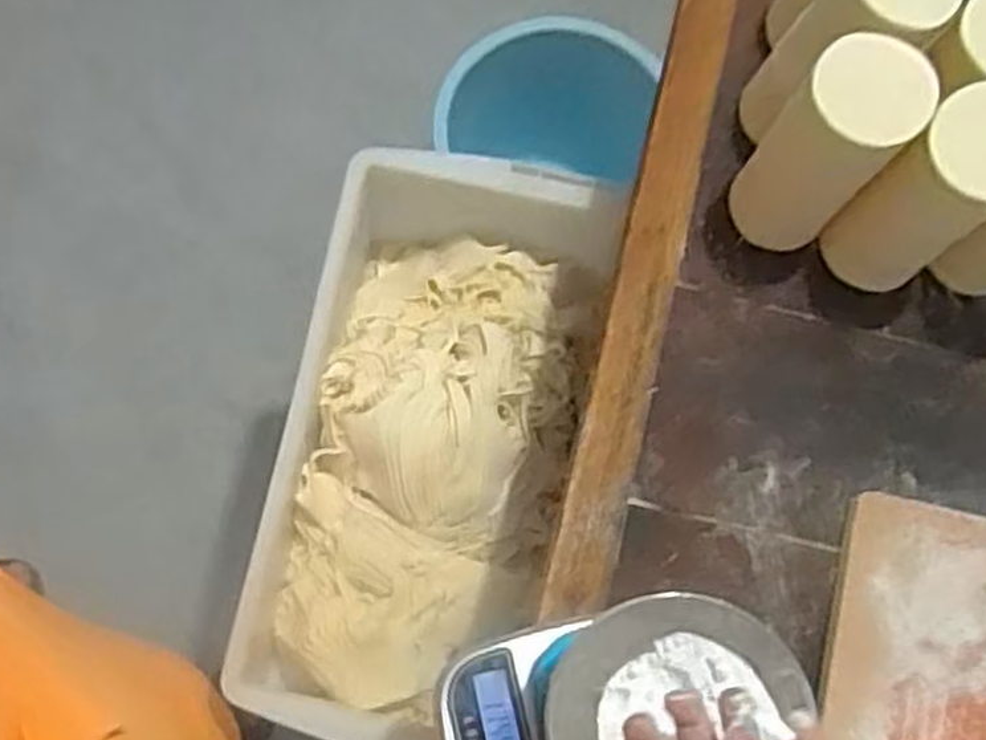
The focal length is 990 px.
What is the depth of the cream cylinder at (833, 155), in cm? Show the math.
Opposite edges: (917, 48), (735, 232)
Physical size ≈ 16.6 cm
Size in the image = √((917 − 735)² + (232 − 48)²) = 259 px
Depth = focal length × physical size / size in the image = 990 × 16.6 / 259 = 63.5 cm
